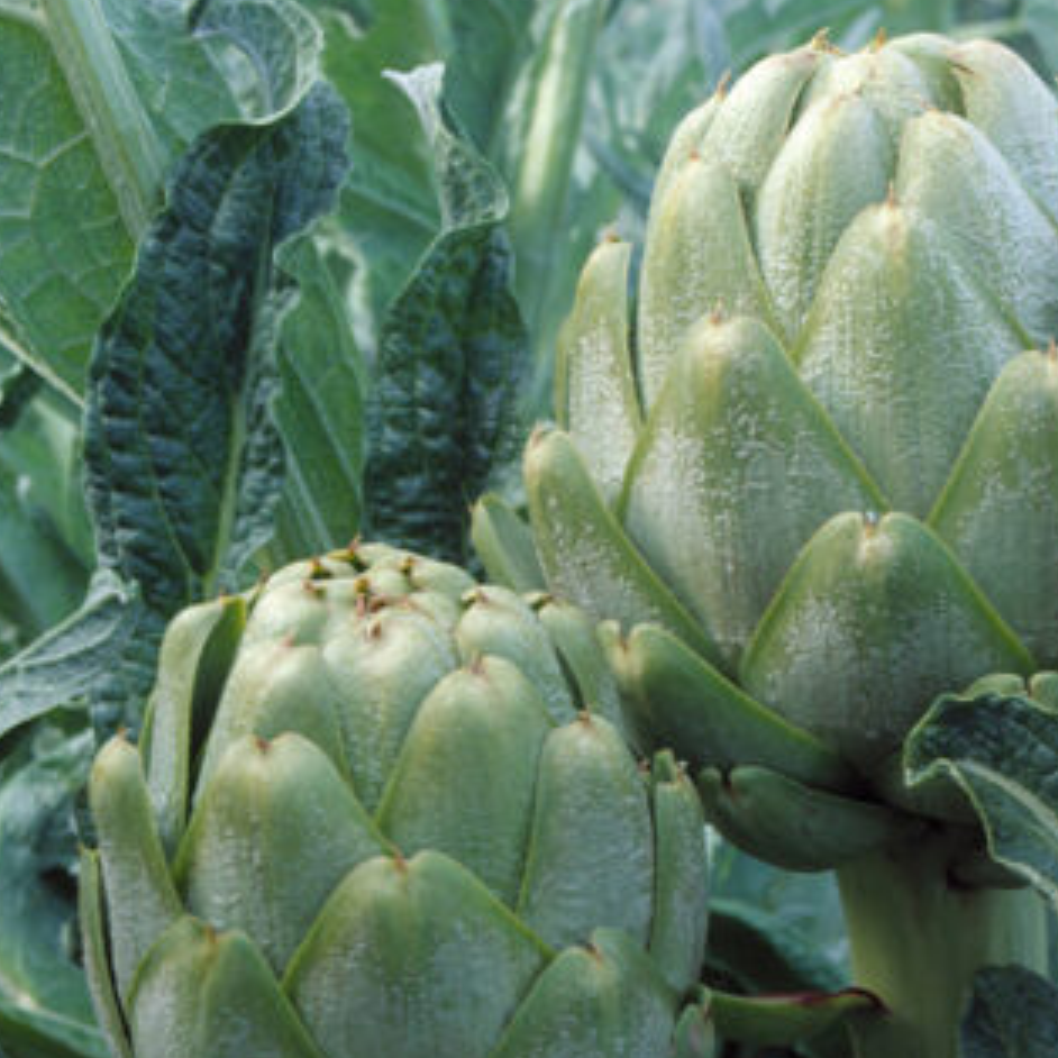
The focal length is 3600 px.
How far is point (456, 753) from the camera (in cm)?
49.9
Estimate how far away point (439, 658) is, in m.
0.508
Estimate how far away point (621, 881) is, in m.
0.511
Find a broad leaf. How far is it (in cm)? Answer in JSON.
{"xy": [207, 368], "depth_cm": 62.3}
